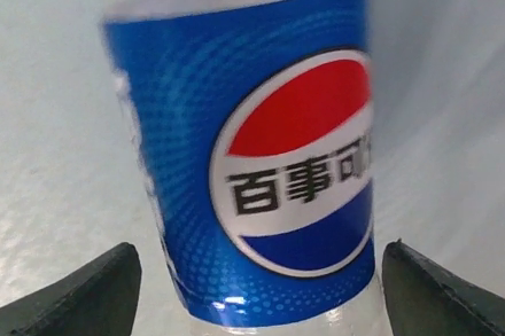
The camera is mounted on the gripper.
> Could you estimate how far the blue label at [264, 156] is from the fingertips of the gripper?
Estimated at 2.1in.
